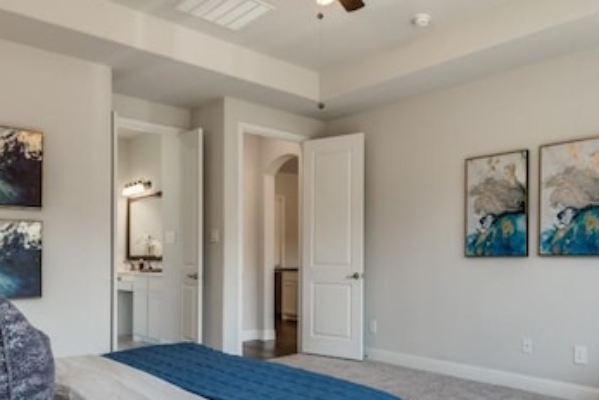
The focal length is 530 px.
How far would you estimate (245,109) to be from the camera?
534 cm

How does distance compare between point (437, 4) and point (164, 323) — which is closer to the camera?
point (437, 4)

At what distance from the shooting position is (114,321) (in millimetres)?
4386

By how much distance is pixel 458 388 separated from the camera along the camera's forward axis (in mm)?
3920

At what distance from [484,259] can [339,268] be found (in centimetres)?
157

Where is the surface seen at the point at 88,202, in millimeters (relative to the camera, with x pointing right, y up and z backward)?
(-1568, -42, -4321)

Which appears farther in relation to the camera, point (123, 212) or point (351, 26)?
point (123, 212)

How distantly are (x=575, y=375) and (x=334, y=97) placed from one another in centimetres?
321

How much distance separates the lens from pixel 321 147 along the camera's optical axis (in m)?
5.59

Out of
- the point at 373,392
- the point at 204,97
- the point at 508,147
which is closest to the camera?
the point at 373,392

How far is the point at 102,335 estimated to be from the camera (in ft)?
14.0

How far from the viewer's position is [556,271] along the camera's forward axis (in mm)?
3727

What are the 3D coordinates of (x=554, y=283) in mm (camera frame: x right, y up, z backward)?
(1934, -628, -3726)

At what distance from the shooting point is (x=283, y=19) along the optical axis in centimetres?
410

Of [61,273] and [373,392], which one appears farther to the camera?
[61,273]

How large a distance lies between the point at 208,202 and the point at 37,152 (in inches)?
64.3

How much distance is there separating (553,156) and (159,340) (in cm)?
457

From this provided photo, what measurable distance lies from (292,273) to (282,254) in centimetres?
33

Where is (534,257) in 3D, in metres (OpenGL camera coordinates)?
(1.83, -0.45, -3.89)

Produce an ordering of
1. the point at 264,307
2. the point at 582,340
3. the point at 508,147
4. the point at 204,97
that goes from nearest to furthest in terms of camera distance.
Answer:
the point at 582,340
the point at 508,147
the point at 204,97
the point at 264,307

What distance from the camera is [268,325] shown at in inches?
272

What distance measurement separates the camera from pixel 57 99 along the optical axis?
14.0 feet

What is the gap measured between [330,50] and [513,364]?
3030 millimetres
